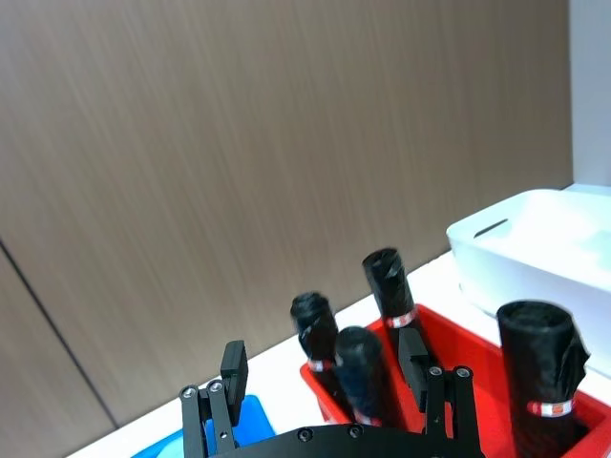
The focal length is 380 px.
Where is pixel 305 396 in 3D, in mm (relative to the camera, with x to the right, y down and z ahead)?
(-2, 222, 485)

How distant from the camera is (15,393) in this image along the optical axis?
0.455m

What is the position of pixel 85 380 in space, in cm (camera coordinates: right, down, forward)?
(-29.0, 20.3, 48.7)

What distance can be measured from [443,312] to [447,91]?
374mm

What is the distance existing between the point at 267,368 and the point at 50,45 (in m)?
0.489

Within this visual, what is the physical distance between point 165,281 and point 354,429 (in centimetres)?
42.8

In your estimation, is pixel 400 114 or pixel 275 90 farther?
pixel 400 114

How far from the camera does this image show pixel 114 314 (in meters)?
0.487

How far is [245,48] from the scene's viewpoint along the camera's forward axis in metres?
0.492

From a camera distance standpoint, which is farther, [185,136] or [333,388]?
[185,136]

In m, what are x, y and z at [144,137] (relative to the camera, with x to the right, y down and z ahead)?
(-0.201, -0.107, 0.463)

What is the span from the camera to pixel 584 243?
55.2cm

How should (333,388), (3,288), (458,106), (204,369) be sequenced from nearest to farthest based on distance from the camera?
(333,388) → (3,288) → (204,369) → (458,106)

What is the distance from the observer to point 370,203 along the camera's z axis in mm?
626

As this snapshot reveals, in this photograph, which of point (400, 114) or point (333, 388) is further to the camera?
point (400, 114)

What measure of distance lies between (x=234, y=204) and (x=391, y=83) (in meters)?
0.315

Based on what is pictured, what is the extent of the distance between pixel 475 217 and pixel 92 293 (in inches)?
21.37

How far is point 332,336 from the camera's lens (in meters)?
0.381

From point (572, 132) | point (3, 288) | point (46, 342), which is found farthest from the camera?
point (572, 132)

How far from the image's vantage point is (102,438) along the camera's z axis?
1.673 ft

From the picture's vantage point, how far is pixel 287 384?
20.25 inches

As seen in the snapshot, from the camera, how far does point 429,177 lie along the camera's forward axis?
0.667m

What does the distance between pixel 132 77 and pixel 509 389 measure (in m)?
0.503
